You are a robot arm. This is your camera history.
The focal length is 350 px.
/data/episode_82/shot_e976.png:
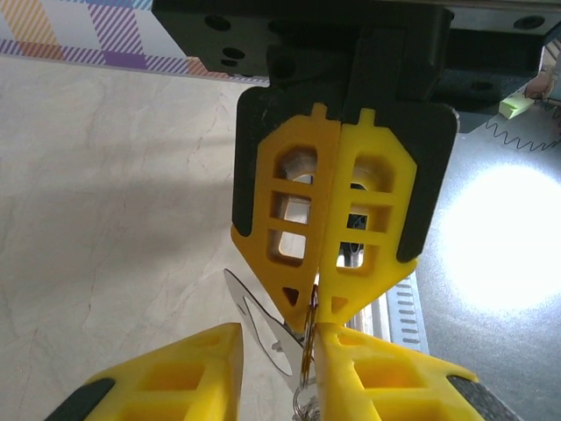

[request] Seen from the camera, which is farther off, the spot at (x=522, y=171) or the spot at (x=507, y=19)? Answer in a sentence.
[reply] Of the spot at (x=522, y=171) and the spot at (x=507, y=19), the more remote from the camera is the spot at (x=522, y=171).
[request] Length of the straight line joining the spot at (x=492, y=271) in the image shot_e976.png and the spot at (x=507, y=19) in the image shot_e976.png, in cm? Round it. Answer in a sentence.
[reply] The Euclidean distance from the spot at (x=492, y=271) in the image shot_e976.png to the spot at (x=507, y=19) in the image shot_e976.png measures 44 centimetres.
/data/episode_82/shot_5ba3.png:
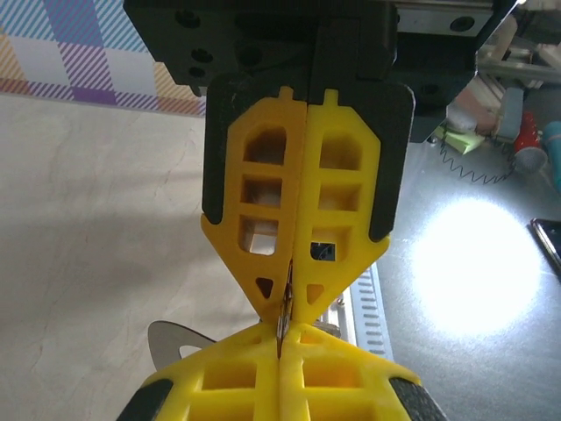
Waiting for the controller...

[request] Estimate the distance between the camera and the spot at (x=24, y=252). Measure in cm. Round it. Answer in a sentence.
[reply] From the lens, the spot at (x=24, y=252) is about 42 centimetres away.
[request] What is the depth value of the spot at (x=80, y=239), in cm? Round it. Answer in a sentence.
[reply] The spot at (x=80, y=239) appears at a camera distance of 44 centimetres.
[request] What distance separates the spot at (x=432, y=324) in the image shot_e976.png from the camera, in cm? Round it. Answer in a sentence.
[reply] The camera is separated from the spot at (x=432, y=324) in the image shot_e976.png by 39 centimetres.
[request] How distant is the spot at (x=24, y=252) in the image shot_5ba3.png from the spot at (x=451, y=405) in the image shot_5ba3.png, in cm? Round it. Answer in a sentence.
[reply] The segment joining the spot at (x=451, y=405) in the image shot_5ba3.png and the spot at (x=24, y=252) in the image shot_5ba3.png has a length of 52 centimetres.
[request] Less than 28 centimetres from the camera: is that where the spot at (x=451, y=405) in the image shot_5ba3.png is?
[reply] No.
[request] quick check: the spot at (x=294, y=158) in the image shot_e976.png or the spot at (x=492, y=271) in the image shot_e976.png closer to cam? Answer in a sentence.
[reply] Looking at the spot at (x=294, y=158) in the image shot_e976.png and the spot at (x=492, y=271) in the image shot_e976.png, what sits nearer the lens is the spot at (x=294, y=158) in the image shot_e976.png.
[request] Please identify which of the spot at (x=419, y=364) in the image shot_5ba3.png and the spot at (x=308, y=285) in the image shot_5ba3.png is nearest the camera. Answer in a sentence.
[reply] Between the spot at (x=419, y=364) in the image shot_5ba3.png and the spot at (x=308, y=285) in the image shot_5ba3.png, the lens is nearest to the spot at (x=308, y=285) in the image shot_5ba3.png.
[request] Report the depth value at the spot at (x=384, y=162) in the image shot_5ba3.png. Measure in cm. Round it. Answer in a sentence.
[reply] The spot at (x=384, y=162) in the image shot_5ba3.png lies at roughly 9 centimetres from the camera.
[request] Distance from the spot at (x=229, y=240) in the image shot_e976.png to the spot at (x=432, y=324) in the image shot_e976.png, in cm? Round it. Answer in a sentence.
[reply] In the real scene, the spot at (x=432, y=324) in the image shot_e976.png and the spot at (x=229, y=240) in the image shot_e976.png are separated by 26 centimetres, point to point.
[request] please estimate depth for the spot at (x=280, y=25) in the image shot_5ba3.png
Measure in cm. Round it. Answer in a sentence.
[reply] Relative to the camera, the spot at (x=280, y=25) in the image shot_5ba3.png sits at a depth of 9 centimetres.
